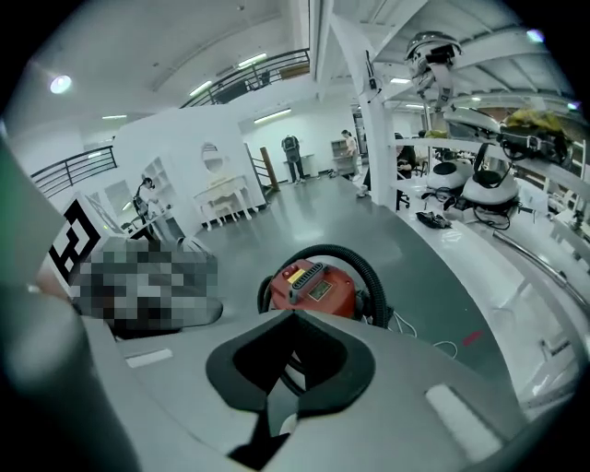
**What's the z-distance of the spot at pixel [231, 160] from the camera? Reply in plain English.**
It's about 2.34 m away.

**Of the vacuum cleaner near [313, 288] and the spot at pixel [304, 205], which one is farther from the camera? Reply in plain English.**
Probably the spot at pixel [304, 205].

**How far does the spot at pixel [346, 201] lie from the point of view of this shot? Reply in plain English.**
1.98 m, roughly.

